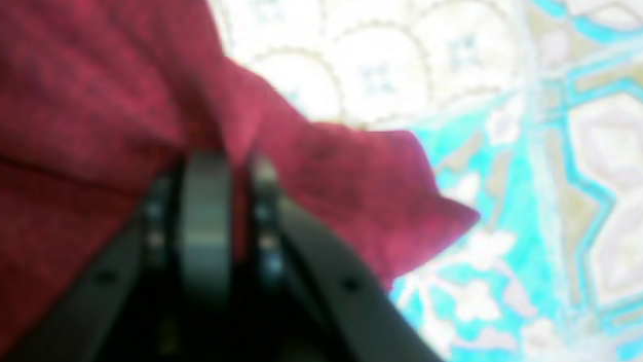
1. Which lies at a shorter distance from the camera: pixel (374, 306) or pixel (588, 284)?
Pixel (374, 306)
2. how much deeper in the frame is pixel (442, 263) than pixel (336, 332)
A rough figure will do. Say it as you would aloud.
Eleven centimetres
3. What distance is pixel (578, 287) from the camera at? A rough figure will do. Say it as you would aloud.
Twenty centimetres
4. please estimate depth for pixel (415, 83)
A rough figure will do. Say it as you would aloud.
Eighteen centimetres
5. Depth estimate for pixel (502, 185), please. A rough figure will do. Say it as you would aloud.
Nineteen centimetres
